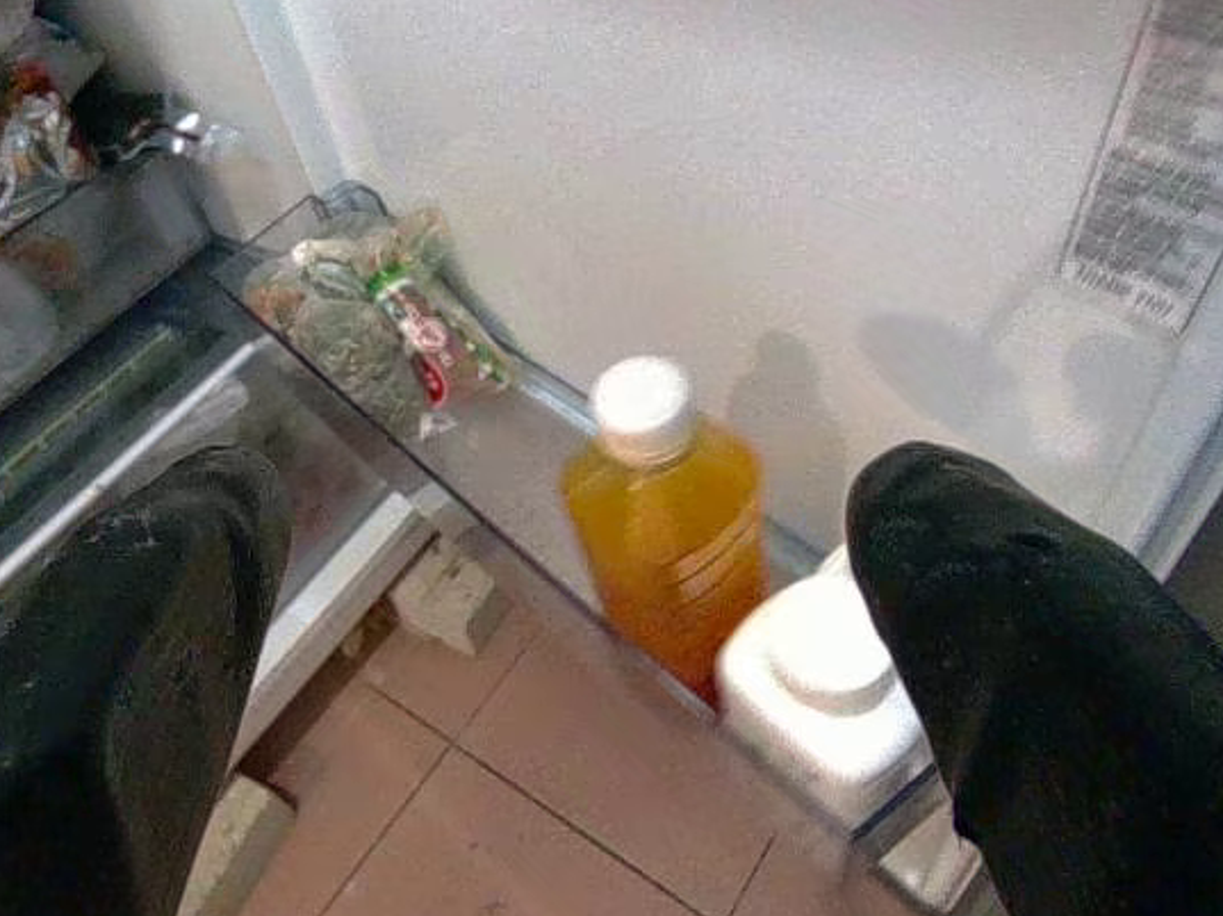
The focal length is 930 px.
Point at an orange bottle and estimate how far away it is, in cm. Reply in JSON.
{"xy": [663, 518], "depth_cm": 29.6}
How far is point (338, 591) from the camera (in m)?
0.89
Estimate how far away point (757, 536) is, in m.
0.32
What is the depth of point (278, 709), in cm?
87.2
